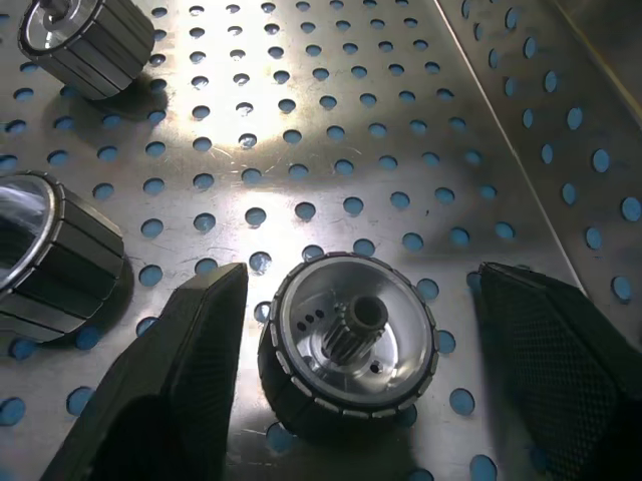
Prompt: How long would a straight line from the surface at (407, 162) to the surface at (312, 316) be?
Response: 6.8 cm

Prompt: What is the distance between the camera and the surface at (312, 316)?
Response: 8.9 cm

Prompt: Quick one: how much further out is the surface at (181, 191) than the surface at (504, 466)?
Response: 3.4 cm

Prompt: Less than 20 cm from the camera: is that where the surface at (318, 307) is? Write 1 for yes and 0 for no.
Response: 1

Prompt: Under 21 cm from the camera, the surface at (441, 67)? Write 1 for yes and 0 for no.
Response: 1

Prompt: Find the depth of the surface at (534, 275).
Response: 8.7 cm

Prompt: Depth reading at the surface at (407, 162)?
Response: 13.2 cm

